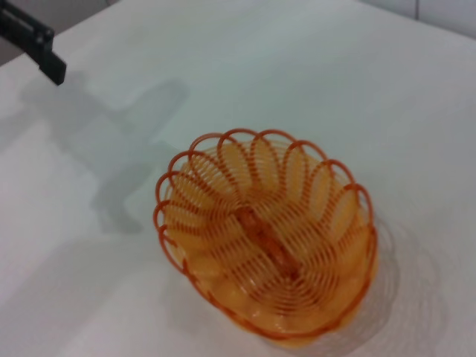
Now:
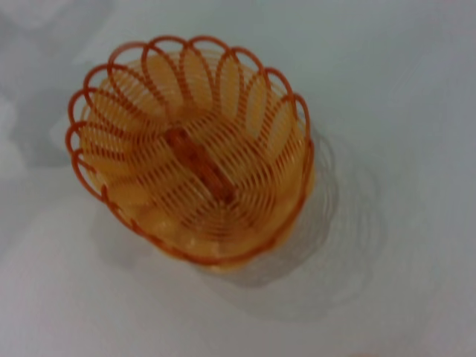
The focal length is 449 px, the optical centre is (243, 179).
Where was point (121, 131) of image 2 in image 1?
[197, 208]
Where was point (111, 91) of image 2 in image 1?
[190, 174]
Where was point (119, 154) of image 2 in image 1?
[195, 229]
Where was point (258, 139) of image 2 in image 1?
[321, 221]
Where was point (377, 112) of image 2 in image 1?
[434, 198]
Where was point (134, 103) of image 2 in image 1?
[209, 183]
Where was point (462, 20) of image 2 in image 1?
out of view
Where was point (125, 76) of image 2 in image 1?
[202, 160]
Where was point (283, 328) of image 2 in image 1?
out of view
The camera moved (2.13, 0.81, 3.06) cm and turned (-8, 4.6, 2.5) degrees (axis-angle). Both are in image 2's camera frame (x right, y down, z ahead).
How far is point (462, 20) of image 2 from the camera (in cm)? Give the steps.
Match in image 1: out of view, so can't triangulate
Depth by eye ≈ 36.9 cm
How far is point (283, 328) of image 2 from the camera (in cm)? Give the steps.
Match in image 1: out of view, so can't triangulate
Depth by eye ≈ 25.9 cm
